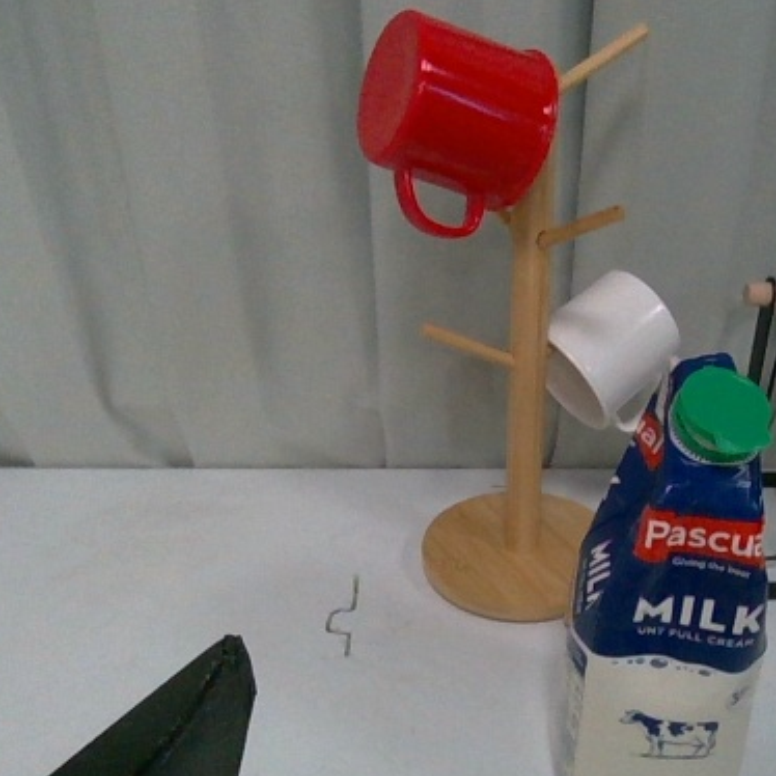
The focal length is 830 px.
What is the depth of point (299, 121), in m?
0.47
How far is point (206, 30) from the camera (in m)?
0.44
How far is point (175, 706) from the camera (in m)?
0.08
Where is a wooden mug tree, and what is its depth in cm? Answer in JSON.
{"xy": [503, 548], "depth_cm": 52.6}
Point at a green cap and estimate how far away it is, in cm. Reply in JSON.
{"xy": [718, 409], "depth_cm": 26.5}
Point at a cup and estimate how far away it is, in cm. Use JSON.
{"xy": [455, 106], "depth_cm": 34.8}
